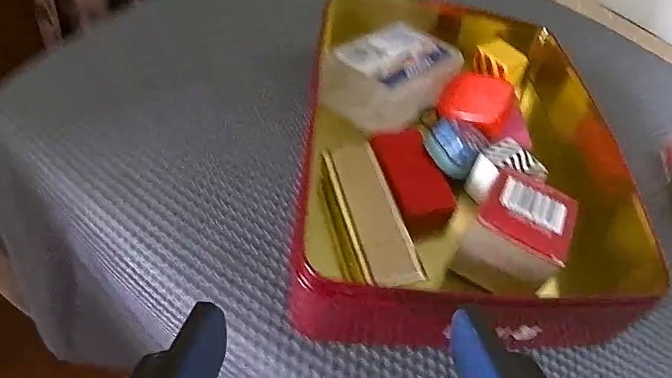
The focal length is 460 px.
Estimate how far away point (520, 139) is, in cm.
28.2
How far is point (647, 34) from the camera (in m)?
0.494
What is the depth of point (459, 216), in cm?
25.7
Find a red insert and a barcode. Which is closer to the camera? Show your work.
Red insert: at (425, 199), depth: about 24.4 cm
Barcode: at (520, 199), depth: about 21.3 cm
Comparison: 21.3 < 24.4
Closer: barcode
